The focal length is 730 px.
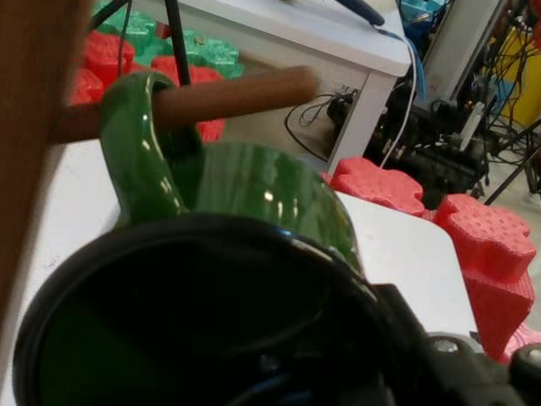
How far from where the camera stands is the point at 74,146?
718 millimetres

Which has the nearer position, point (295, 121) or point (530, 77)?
point (295, 121)

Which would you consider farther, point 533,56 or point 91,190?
point 533,56

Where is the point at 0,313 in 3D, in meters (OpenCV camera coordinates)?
(-0.073, 0.030, 0.199)

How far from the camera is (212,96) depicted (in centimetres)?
17.3

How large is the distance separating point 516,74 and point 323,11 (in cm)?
175.6

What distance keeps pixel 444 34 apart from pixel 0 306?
6.751 feet

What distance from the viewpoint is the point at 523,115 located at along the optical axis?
10.101 feet

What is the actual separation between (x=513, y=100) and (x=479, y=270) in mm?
2227

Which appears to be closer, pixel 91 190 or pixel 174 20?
pixel 91 190

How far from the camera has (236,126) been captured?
218.2 centimetres

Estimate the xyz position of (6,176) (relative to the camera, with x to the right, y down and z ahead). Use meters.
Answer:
(-0.064, -0.007, 0.177)

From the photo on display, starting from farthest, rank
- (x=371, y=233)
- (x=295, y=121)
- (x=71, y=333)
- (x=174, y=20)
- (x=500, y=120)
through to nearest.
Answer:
1. (x=500, y=120)
2. (x=295, y=121)
3. (x=174, y=20)
4. (x=371, y=233)
5. (x=71, y=333)

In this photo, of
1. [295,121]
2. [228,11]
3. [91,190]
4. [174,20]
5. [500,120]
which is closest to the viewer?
[91,190]

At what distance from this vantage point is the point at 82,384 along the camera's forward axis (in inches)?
6.76

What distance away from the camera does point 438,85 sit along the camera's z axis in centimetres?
217.1

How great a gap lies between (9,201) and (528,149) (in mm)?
2571

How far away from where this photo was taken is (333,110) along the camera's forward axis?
7.112 feet

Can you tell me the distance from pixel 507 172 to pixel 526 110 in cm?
58.0

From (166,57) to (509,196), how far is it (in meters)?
1.660

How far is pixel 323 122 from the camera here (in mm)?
2418

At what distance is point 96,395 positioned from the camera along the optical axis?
17.4 centimetres

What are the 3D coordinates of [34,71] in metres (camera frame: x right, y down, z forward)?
(-0.053, -0.030, 0.165)
